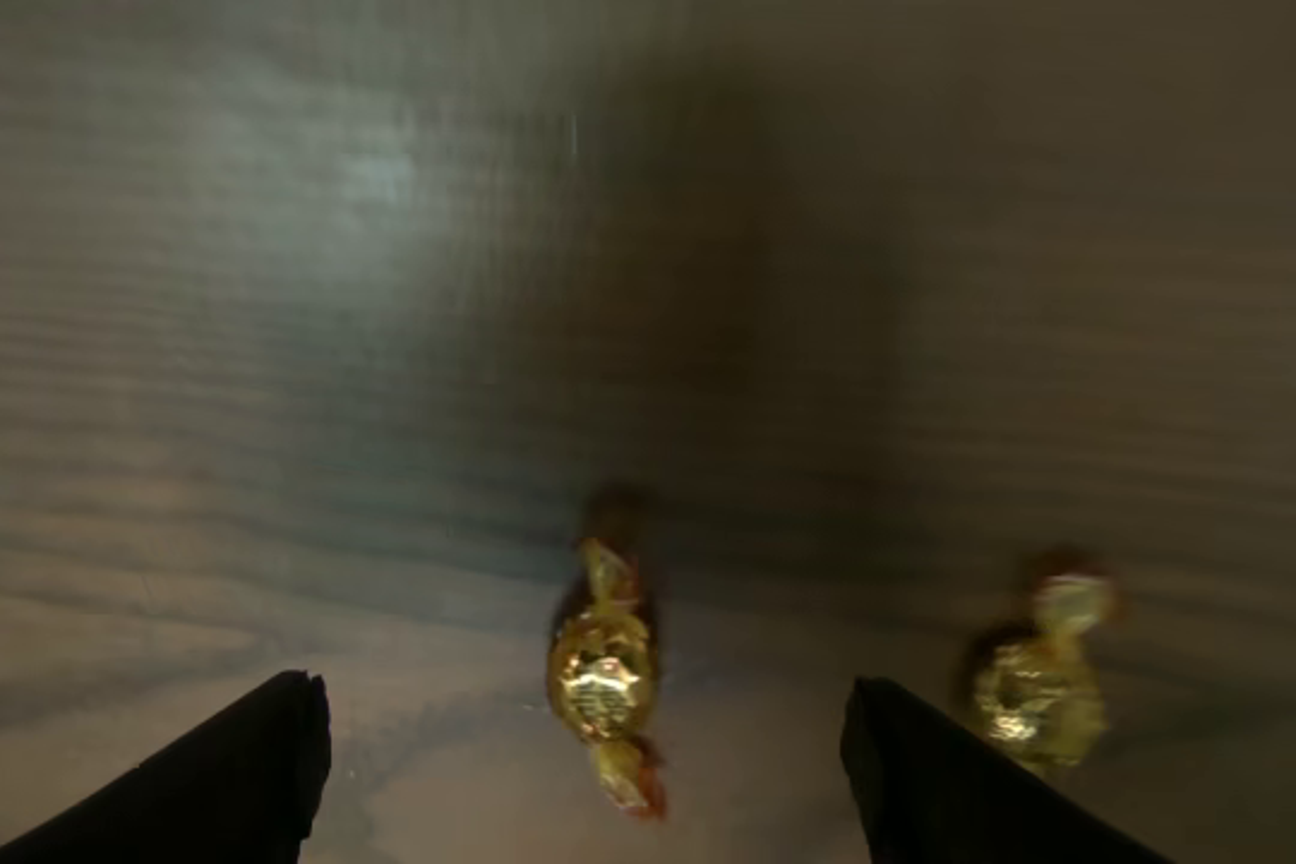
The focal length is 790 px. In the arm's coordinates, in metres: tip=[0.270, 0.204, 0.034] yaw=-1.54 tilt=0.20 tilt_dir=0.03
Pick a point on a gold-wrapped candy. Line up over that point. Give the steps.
Gold-wrapped candy: at (601, 666)
Where the gripper would land: (600, 538)
Offset right in the image ≈ 0.001 m
Offset up in the image ≈ -0.019 m
Image right, in the arm's axes = (cos(yaw), sin(yaw)) = (cos(-1.54), sin(-1.54)) = (0.031, -1.000)
Image up, in the arm's axes = (-sin(yaw), cos(yaw)) = (1.000, 0.031)
Move = offset right × image right + offset up × image up = 0.001 × (0.031, -1.000) + (-0.019) × (1.000, 0.031) = (-0.019, -0.002) m
New position = tip + move = (0.270, 0.204) + (-0.019, -0.002) = (0.251, 0.202) m
Distance to move = √((-0.019)² + (-0.002)²) = 0.019 m
Lined up already (within 0.02 m)? 0.019 < 0.02, so yes
